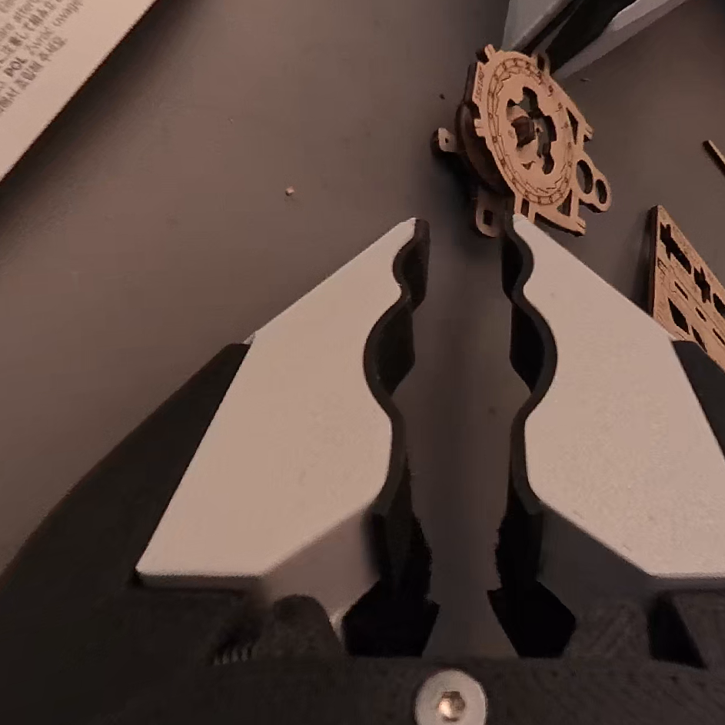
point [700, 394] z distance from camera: 7.9 cm.
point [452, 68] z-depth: 17.0 cm.
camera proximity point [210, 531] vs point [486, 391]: Point [210, 531].
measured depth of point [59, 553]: 7.7 cm.
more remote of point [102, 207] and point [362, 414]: Point [102, 207].
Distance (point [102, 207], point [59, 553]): 6.6 cm.
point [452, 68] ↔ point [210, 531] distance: 14.7 cm.
